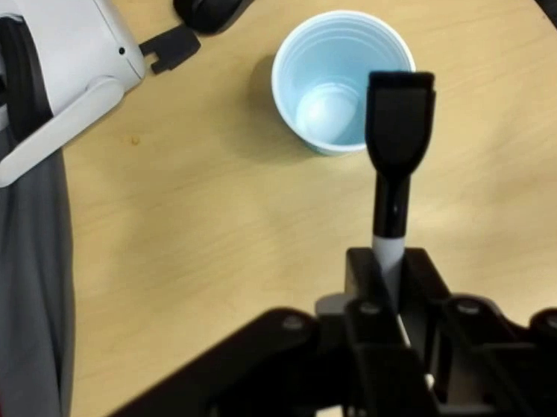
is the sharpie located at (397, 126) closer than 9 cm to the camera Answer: no
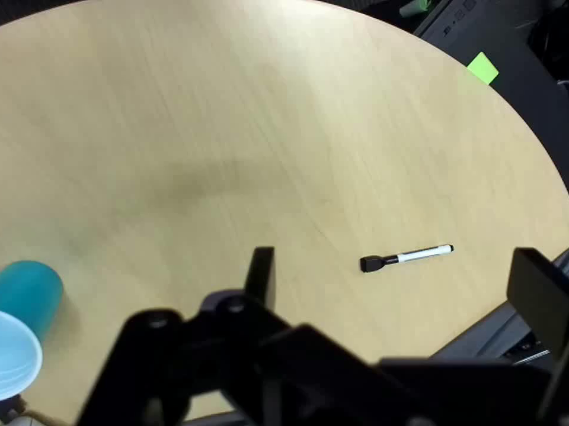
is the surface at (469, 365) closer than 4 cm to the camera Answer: no
